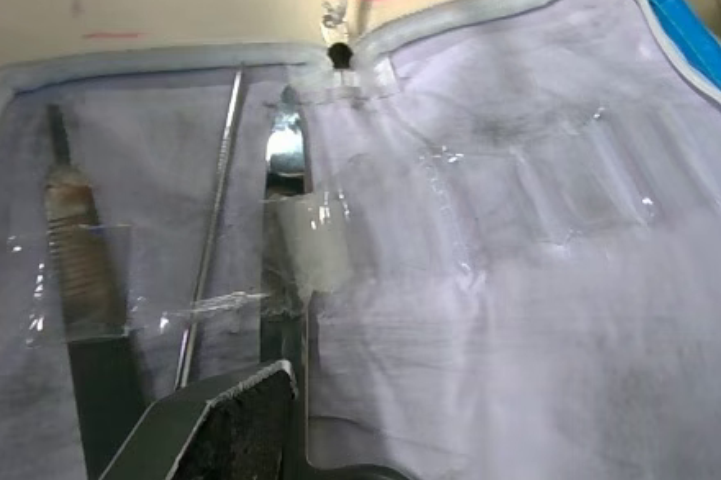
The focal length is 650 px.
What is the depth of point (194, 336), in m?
0.11
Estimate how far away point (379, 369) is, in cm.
10.5
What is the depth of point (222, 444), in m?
0.07
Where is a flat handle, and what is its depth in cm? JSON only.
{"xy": [84, 285], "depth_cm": 11.6}
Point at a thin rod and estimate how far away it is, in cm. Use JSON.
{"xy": [210, 235], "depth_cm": 12.4}
